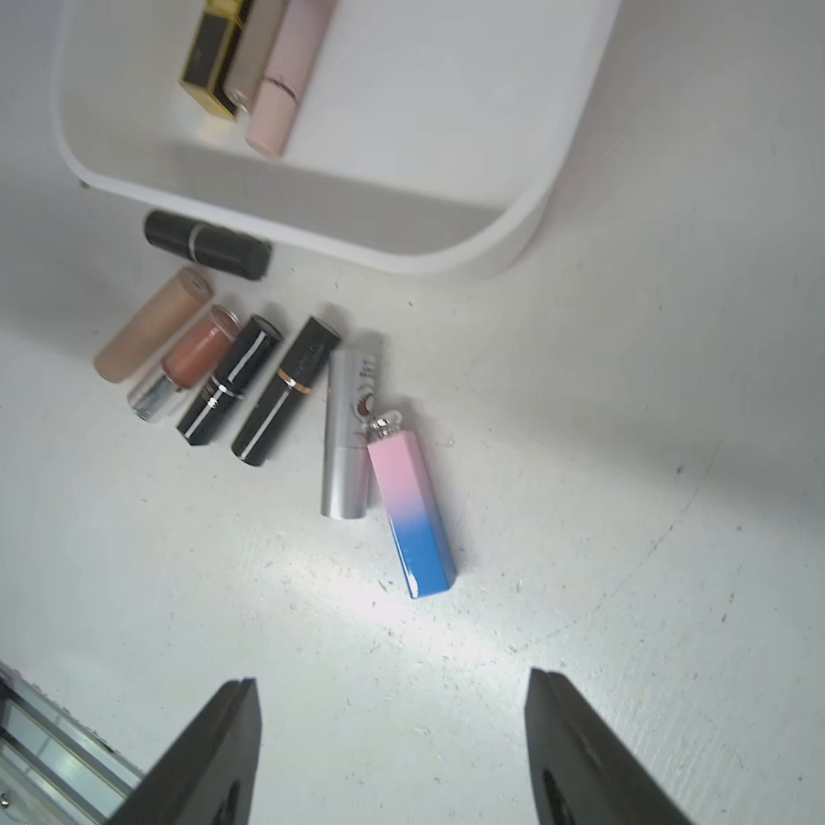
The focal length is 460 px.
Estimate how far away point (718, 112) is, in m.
0.184
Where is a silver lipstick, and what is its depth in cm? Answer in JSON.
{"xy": [344, 443], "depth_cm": 22.1}
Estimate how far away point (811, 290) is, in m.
0.172
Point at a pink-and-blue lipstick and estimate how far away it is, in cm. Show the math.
Pixel: (412, 522)
Opposite edges: (385, 510), (434, 495)
Apparent size = sqrt((434 - 385)^2 + (510 - 495)^2) = 51 px
Physical size ≈ 2.4 cm
Depth = focal length * physical size / apparent size = 460 * 2.4 / 51 = 21.6 cm
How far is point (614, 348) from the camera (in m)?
0.196
